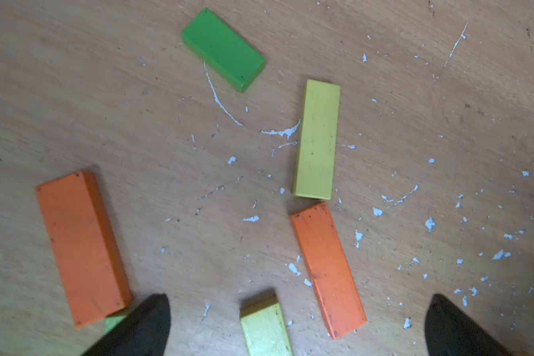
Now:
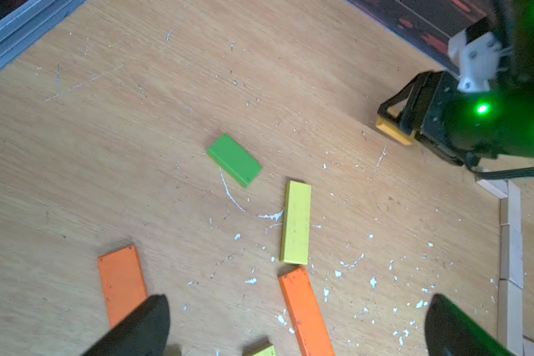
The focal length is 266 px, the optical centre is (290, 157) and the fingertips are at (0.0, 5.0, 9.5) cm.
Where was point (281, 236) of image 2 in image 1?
[294, 159]
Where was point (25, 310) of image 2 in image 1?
out of view
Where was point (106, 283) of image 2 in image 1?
[49, 219]
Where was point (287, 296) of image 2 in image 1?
[300, 241]
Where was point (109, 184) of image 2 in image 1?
[50, 89]
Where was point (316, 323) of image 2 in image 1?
[341, 277]
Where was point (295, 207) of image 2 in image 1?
[314, 119]
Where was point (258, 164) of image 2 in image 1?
[261, 57]
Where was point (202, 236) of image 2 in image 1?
[181, 160]
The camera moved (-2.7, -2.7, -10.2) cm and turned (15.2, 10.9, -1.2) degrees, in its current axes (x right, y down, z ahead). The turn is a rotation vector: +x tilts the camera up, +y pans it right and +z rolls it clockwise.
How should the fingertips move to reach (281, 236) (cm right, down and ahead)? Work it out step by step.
Match in image 1: (294, 159)
Lens distortion: small
Corrected for the turn = (294, 159) rotated by (-15.2, -10.9, 1.2) degrees = (241, 232)
Disparity in x = 241 - 281 = -40 px
Pixels from centre = 241 - 290 = -49 px
Depth = (focal length · move right - pixels from centre · move ahead) / disparity = (266 · (-2.7) - (-49) · (-10.2)) / (-40) = (-718.2 - 499.8) / (-40) = -1218 / (-40) = 30.4 cm
Right of the camera ≈ -1.1 cm
Down from the camera ≈ 8.4 cm
From the fingertips = (right, down, depth) - fingertips = (-1.1, 8.4, 30.4) - (0.0, 5.0, 9.5) = (-1.1, 3.4, 20.9) cm
Would the fingertips close on that exact spot? no
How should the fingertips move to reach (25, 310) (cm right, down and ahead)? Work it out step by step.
Match in image 1: out of view, so can't triangulate
Depth by eye ≈ 21.0 cm
Right of the camera ≈ -21.0 cm
Down from the camera ≈ 11.3 cm
From the fingertips = (right, down, depth) - fingertips = (-21.0, 11.3, 21.0) - (0.0, 5.0, 9.5) = (-21.0, 6.3, 11.5) cm
Would the fingertips close on that exact spot? no
